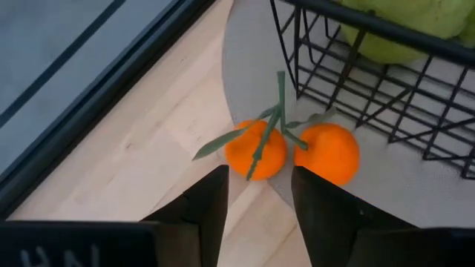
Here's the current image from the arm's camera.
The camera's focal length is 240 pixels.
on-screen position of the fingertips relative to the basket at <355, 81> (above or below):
Below
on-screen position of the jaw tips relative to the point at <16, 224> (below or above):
Above
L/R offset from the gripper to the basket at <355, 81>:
Right: 0.092 m
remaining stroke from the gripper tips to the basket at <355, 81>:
0.120 m
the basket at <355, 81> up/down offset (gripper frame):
Up: 0.028 m
